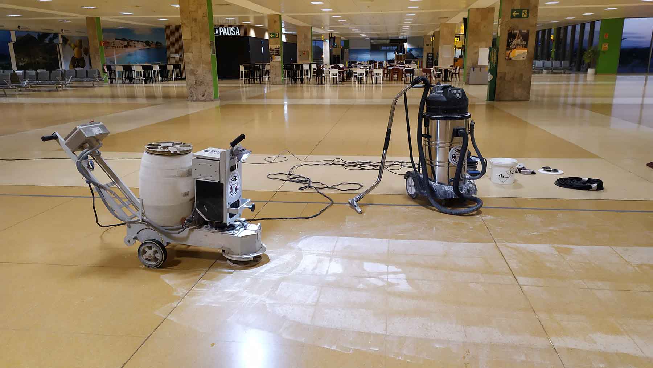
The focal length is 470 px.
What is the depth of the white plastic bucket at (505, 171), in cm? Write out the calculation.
Opposite edges: (489, 163), (518, 163)
Physical size ≈ 27.8 cm
Size in pixels = 518 - 489 = 29 px
Distance = focal length × physical size / size in pixels = 470 × 27.8 / 29 = 450.6 cm
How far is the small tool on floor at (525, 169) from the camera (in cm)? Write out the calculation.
Opposite edges: (515, 167), (536, 172)
Physical size ≈ 22.3 cm
Size in pixels = √((536 - 515)² + (172 - 167)²) = 22 px
Distance = focal length × physical size / size in pixels = 470 × 22.3 / 22 = 476.4 cm
